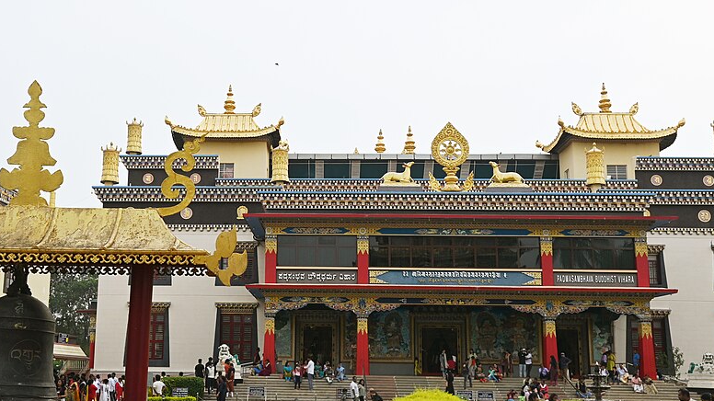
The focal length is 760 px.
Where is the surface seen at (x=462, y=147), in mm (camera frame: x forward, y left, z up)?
(36850, -4958, 2492)

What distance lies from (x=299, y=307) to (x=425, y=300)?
5183mm

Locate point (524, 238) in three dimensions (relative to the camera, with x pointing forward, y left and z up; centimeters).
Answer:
(3260, -700, -163)

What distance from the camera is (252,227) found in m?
32.9

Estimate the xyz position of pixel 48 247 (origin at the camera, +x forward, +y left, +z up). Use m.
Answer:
(6.08, 2.55, -0.39)

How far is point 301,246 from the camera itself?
1249 inches

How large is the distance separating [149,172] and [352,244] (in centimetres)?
1162

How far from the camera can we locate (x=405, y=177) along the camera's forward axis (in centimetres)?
3733

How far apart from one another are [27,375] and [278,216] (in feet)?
82.4

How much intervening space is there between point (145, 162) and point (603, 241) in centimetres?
2127

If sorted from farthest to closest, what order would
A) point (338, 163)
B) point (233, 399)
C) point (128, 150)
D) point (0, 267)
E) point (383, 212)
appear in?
point (338, 163)
point (128, 150)
point (383, 212)
point (233, 399)
point (0, 267)

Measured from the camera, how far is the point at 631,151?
134ft

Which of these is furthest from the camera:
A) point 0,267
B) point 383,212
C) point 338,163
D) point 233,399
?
point 338,163

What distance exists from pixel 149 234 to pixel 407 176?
31096 millimetres

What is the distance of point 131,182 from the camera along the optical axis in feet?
121

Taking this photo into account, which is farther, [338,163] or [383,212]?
[338,163]

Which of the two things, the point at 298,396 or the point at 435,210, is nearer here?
the point at 298,396

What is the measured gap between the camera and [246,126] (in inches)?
1584

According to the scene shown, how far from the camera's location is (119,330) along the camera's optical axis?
33.6 m

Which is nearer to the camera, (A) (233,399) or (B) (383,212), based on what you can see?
(A) (233,399)

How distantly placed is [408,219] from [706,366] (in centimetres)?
1363

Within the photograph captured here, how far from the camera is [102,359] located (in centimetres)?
3332

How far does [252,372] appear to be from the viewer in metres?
30.5
